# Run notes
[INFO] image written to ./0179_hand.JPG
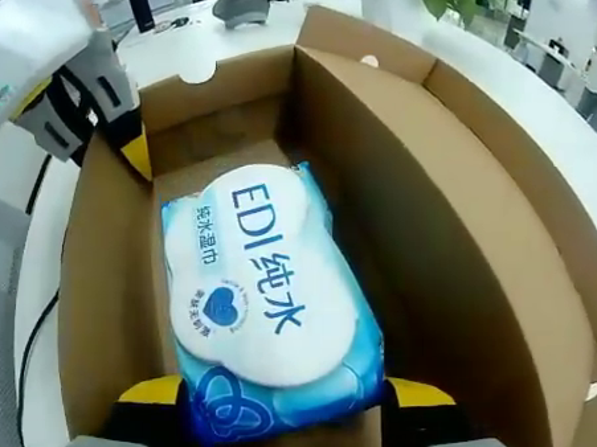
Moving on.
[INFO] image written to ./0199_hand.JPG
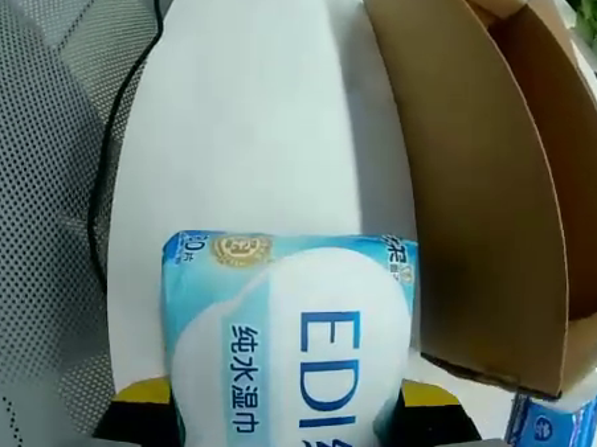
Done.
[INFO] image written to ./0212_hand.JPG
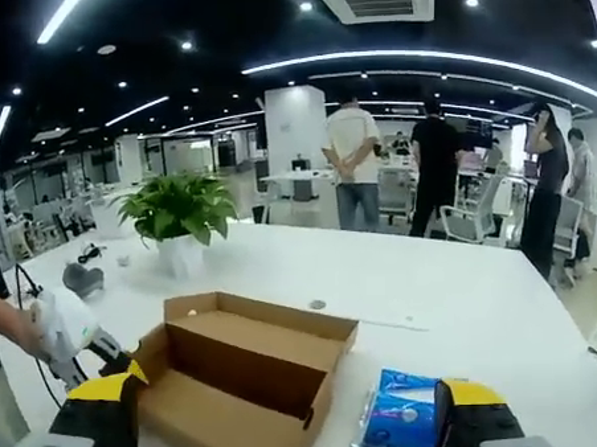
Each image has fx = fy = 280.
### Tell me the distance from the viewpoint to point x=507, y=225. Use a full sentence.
Point x=507, y=225 has a depth from the camera of 346.0 cm.

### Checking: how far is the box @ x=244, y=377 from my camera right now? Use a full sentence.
The depth of the box @ x=244, y=377 is 35.4 cm.

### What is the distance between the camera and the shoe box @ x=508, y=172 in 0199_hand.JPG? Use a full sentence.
The shoe box @ x=508, y=172 in 0199_hand.JPG lies at roughly 8.0 cm from the camera.

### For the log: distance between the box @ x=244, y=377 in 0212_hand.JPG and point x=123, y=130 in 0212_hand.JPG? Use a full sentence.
Point x=123, y=130 in 0212_hand.JPG lies at a distance from the box @ x=244, y=377 in 0212_hand.JPG of about 695.7 cm.

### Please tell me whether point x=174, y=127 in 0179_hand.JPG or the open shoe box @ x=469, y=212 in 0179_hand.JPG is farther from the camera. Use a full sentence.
Between point x=174, y=127 in 0179_hand.JPG and the open shoe box @ x=469, y=212 in 0179_hand.JPG, the one lying at greater depth is point x=174, y=127 in 0179_hand.JPG.

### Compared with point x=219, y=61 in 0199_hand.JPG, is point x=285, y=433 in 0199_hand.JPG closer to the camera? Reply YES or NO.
YES

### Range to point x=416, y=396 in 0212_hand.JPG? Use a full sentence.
Measured from the camera, point x=416, y=396 in 0212_hand.JPG is 27.3 cm away.

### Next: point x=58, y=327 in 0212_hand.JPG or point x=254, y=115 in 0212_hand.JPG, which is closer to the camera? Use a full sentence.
Weighing point x=58, y=327 in 0212_hand.JPG against point x=254, y=115 in 0212_hand.JPG for camera distance, the nearer is point x=58, y=327 in 0212_hand.JPG.

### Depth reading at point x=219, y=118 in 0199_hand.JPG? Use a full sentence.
The photo places point x=219, y=118 in 0199_hand.JPG at a depth of 14.6 cm.

